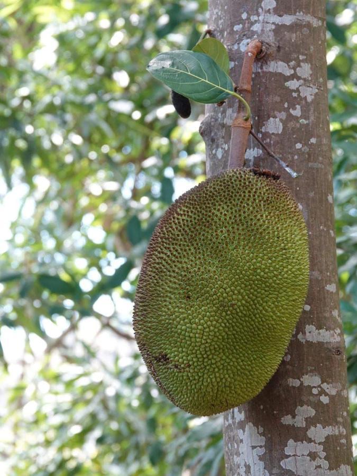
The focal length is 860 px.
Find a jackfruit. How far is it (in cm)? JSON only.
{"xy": [222, 289], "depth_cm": 117.8}
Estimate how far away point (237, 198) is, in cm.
122.2
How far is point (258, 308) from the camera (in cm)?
118.1
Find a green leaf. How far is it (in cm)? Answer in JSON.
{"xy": [192, 75], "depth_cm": 123.9}
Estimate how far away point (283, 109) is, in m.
1.306
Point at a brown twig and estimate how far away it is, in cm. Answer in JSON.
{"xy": [240, 115], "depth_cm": 126.8}
